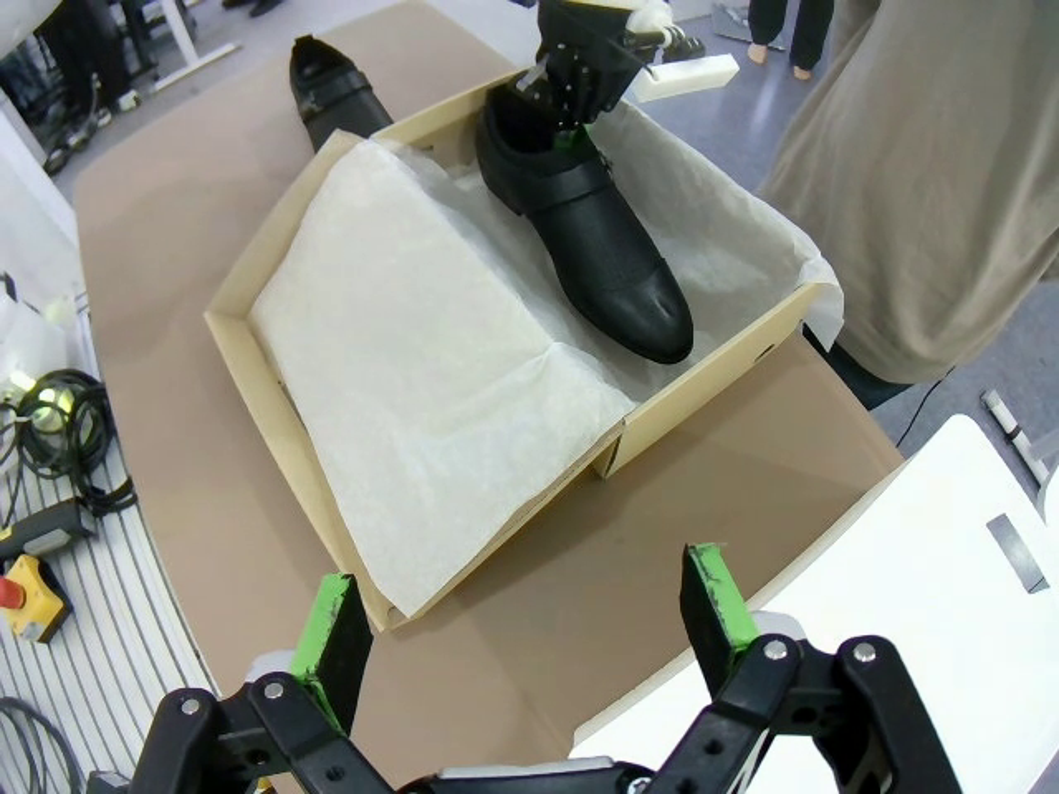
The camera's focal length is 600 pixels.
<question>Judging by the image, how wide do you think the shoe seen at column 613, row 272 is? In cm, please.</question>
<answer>approx. 7.0 cm</answer>
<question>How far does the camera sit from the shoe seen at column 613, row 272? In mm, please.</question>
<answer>approx. 436 mm</answer>
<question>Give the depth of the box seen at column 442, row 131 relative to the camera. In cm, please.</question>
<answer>approx. 50.0 cm</answer>
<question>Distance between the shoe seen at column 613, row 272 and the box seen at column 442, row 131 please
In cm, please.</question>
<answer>approx. 21.5 cm</answer>
